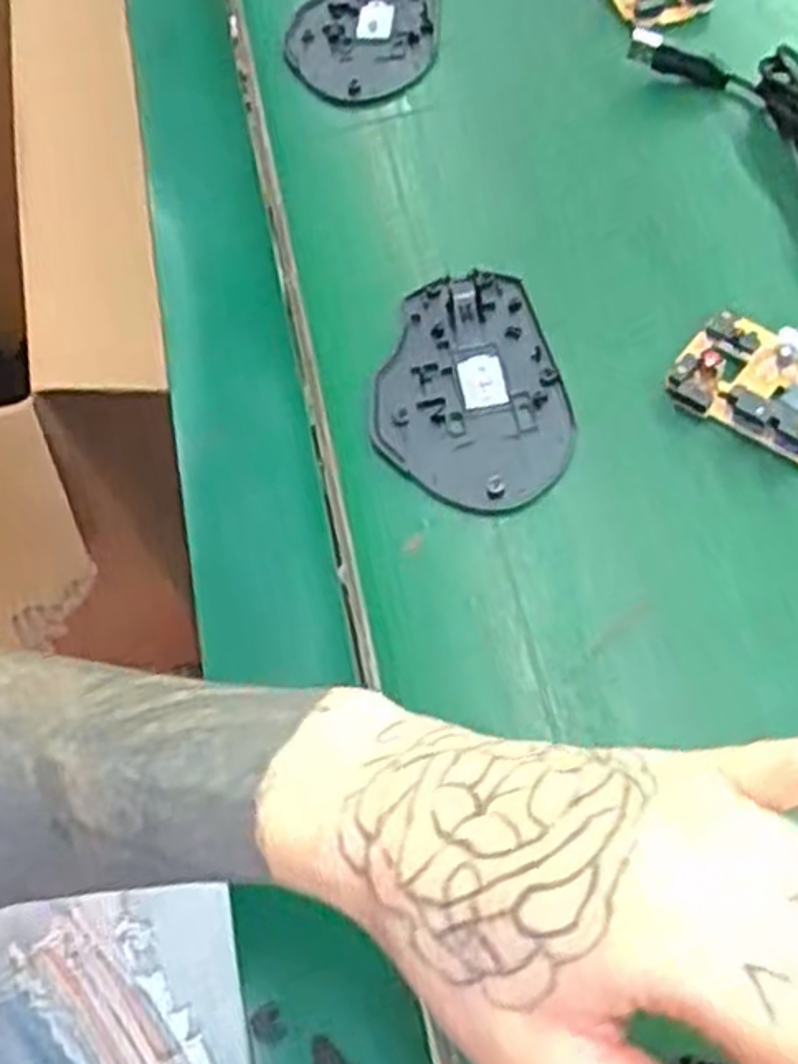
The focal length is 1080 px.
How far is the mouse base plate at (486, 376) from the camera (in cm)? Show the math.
Edge pixels: (475, 269), (475, 513)
True size ≈ 9.4 cm
Apparent size = 513 - 269 = 244 px
Depth = focal length · true size / apparent size = 1080 · 9.4 / 244 = 41.6 cm
